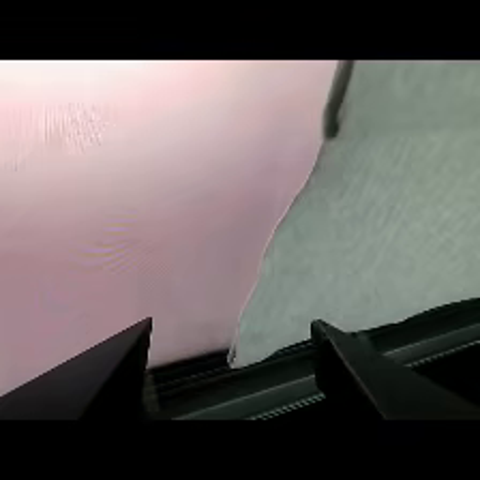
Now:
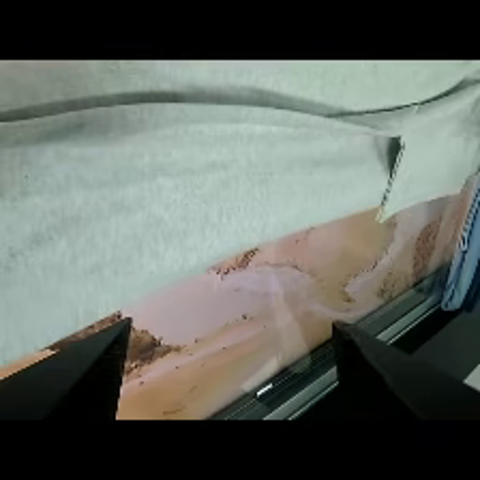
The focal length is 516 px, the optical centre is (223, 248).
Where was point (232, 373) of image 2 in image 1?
out of view
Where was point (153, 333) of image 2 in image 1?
out of view
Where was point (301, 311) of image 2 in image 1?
out of view
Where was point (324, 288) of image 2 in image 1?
out of view
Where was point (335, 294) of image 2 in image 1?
out of view
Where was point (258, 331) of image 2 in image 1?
out of view
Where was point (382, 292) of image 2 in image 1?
out of view
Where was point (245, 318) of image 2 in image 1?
out of view
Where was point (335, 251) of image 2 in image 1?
out of view
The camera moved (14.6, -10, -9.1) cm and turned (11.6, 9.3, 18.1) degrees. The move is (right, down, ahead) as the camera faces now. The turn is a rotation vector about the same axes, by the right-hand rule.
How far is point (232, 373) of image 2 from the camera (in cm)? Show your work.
Same point in image 1: out of view, so can't triangulate
Depth by eye ~ 52.2 cm
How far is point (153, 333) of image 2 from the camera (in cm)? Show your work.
Same point in image 1: out of view, so can't triangulate
Depth by eye ~ 41.2 cm
